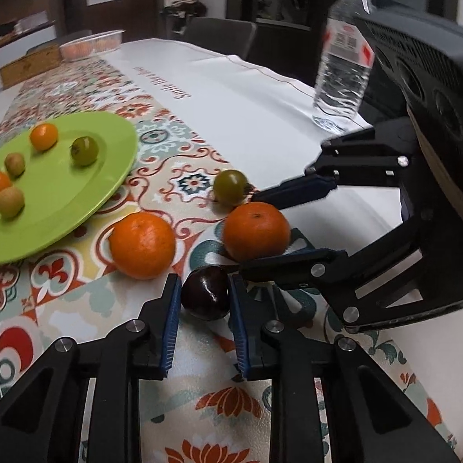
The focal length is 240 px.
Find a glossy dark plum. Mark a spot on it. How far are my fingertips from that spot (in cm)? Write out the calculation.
Where the fingertips would meet: at (204, 282), depth ≈ 13.1 cm
Glossy dark plum: at (206, 293), depth ≈ 11.2 cm
Ahead = object depth − fingertip depth = 11.2 − 13.1 = -1.9 cm
Right of the fingertips ≈ 0.1 cm
Down from the fingertips ≈ 0.0 cm
Straight-line distance = √(ahead² + right² + down²) = √((-1.9)² + 0.1² + 0.0²) = 1.9 cm
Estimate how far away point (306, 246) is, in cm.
15.8
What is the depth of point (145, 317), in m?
0.086
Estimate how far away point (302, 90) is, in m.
0.380
